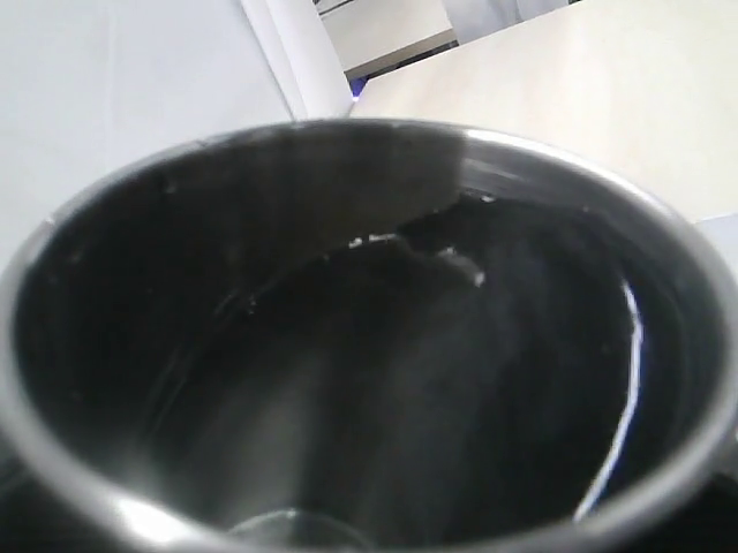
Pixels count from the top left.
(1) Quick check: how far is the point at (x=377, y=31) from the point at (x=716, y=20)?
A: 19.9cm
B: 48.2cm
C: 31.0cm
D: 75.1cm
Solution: D
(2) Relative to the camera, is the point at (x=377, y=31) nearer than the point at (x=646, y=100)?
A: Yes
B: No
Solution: B
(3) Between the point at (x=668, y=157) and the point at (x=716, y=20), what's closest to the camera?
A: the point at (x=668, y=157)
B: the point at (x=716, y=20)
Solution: A
